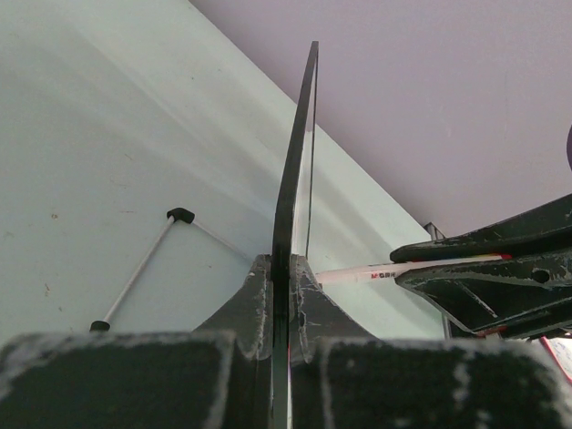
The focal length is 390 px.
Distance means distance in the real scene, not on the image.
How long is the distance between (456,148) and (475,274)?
63.1 centimetres

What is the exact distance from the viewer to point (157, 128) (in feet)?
1.370

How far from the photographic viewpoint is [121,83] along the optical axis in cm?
42.6

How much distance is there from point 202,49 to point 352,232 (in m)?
0.383

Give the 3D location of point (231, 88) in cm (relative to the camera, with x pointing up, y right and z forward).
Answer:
(19.9, -8.6, 61.9)

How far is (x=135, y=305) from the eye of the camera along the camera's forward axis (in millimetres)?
274

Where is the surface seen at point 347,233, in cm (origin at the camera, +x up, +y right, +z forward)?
(-2.8, 8.9, 56.9)

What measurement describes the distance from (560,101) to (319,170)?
47.0cm

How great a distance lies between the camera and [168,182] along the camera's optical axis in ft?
1.241

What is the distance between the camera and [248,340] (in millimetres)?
72

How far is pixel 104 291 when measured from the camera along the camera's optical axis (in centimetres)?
26.5

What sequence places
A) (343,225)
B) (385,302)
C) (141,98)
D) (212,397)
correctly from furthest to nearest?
(343,225)
(385,302)
(141,98)
(212,397)

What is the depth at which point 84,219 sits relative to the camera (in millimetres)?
289

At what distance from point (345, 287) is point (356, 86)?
459 millimetres

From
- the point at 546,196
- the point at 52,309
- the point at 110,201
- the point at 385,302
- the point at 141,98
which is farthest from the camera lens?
the point at 546,196

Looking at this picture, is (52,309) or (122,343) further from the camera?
(52,309)

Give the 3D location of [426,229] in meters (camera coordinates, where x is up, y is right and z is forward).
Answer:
(-0.032, 0.312, 0.866)

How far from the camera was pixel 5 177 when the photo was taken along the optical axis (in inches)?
10.55

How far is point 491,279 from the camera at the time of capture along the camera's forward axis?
0.227 m

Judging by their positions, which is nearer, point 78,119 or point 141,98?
point 78,119

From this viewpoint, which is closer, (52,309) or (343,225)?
(52,309)

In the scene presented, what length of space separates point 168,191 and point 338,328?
31.7 cm

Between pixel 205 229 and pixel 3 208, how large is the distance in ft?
0.524
